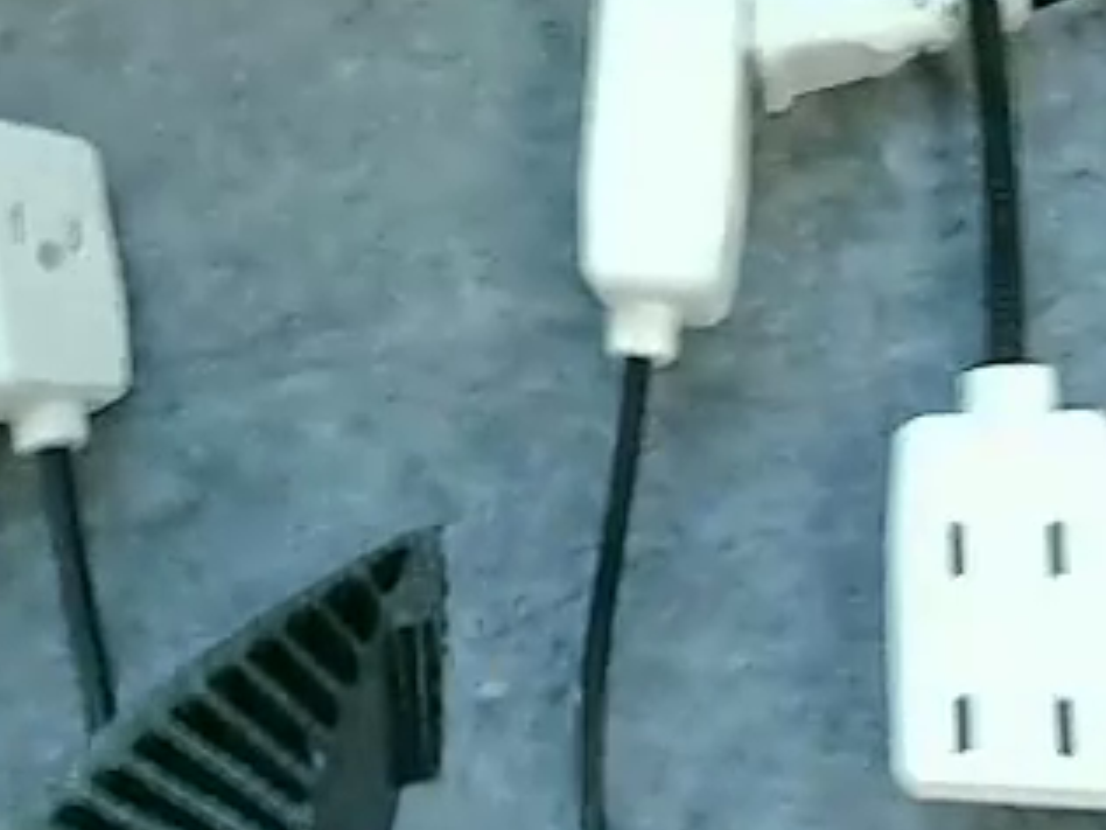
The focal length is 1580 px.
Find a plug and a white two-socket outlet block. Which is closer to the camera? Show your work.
Plug: pixel (841, 40), depth: about 25.4 cm
White two-socket outlet block: pixel (1009, 604), depth: about 21.3 cm
Compare the depths: 21.3 < 25.4
Answer: white two-socket outlet block
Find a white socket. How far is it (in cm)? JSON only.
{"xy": [663, 148], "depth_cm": 24.4}
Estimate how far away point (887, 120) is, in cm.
26.2
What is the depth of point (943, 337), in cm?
24.7
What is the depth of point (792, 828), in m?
0.23
